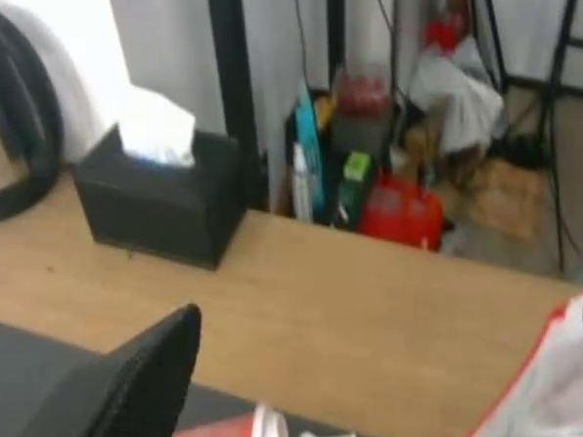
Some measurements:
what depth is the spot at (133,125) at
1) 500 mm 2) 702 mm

2

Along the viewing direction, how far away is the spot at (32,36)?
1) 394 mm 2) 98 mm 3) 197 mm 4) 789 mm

4

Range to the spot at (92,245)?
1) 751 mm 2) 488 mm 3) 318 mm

1

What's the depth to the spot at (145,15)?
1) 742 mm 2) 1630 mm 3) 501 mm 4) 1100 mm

1

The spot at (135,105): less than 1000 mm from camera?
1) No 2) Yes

2

